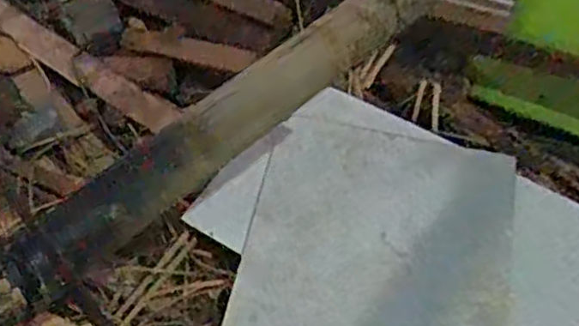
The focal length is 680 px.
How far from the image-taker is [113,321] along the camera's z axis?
88.8 cm

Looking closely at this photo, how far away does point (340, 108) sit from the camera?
3.501 feet

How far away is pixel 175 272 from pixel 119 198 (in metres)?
0.157

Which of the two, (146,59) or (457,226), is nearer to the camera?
(457,226)

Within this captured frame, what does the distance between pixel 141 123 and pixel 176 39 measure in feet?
0.665

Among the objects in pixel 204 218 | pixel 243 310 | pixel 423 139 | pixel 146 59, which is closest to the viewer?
pixel 243 310

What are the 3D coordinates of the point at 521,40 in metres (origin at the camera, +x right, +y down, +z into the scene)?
(0.336, -0.179, 1.127)

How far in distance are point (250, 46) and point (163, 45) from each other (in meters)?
0.174

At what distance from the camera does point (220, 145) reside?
1026 millimetres

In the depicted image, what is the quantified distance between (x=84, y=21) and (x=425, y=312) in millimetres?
842

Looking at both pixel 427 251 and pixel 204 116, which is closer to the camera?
pixel 427 251

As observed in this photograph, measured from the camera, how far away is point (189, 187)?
98.4 cm

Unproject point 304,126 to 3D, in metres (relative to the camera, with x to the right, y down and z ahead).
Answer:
(0.017, -0.052, 1.029)

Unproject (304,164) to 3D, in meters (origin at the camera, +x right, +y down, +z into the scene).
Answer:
(0.016, 0.004, 0.997)

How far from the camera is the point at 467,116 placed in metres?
1.095

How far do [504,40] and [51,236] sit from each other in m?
0.735

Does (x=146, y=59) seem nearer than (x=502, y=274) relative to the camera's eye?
No

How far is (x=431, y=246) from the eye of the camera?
0.937m

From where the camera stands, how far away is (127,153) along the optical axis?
1.060 meters

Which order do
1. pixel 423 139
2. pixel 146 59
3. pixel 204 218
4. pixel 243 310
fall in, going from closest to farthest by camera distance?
1. pixel 243 310
2. pixel 204 218
3. pixel 423 139
4. pixel 146 59

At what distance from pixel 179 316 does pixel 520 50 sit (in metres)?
0.659

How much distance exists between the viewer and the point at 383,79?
1.120 m

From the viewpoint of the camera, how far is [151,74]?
1.211 m
